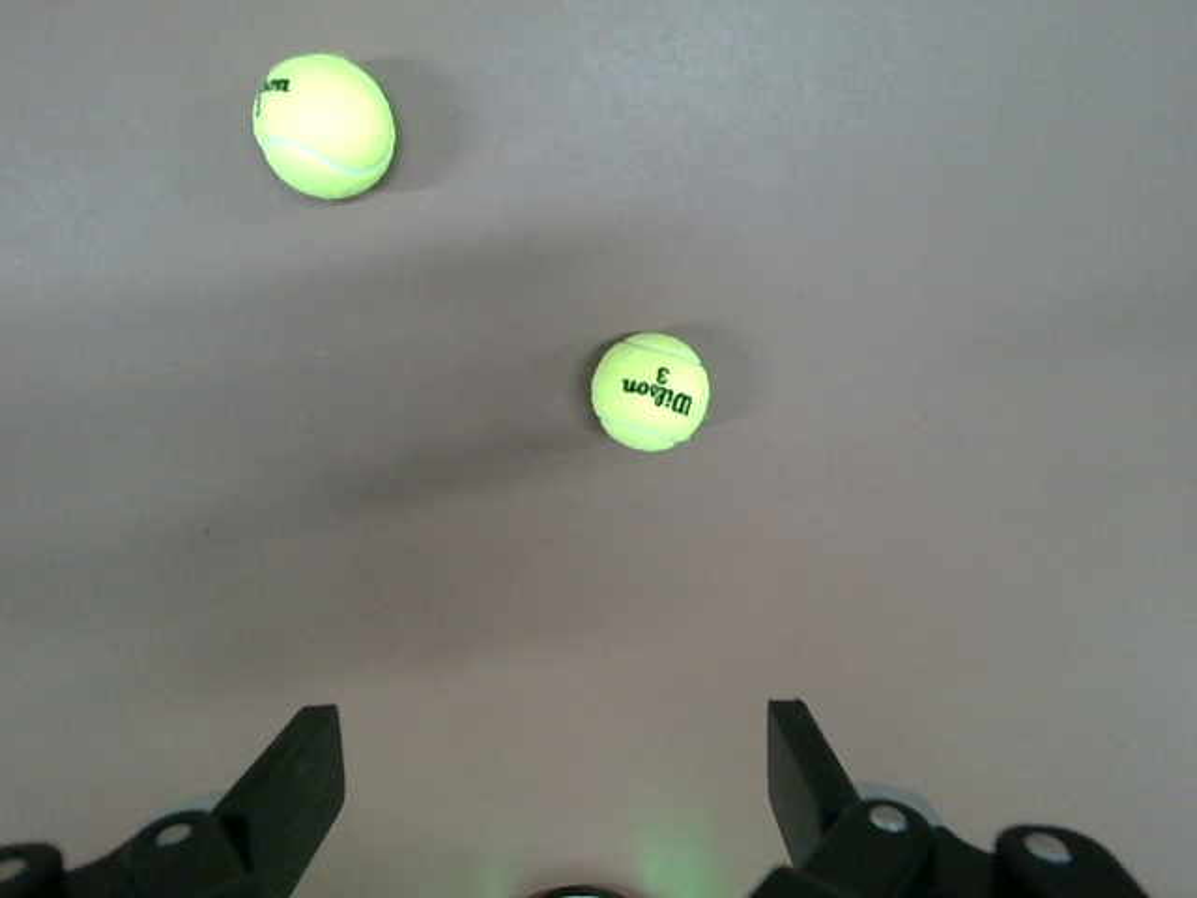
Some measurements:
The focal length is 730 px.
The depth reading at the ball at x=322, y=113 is 34.2 centimetres.
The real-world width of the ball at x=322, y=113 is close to 6.5 centimetres.
